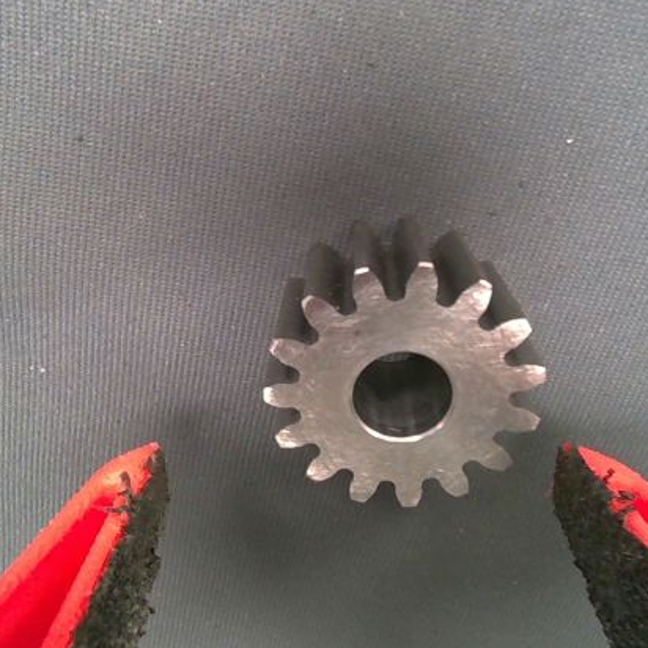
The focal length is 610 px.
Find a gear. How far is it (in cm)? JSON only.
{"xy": [405, 381], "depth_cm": 10.3}
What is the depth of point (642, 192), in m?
0.102
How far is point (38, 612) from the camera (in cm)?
6.7
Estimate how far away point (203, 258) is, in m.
0.110
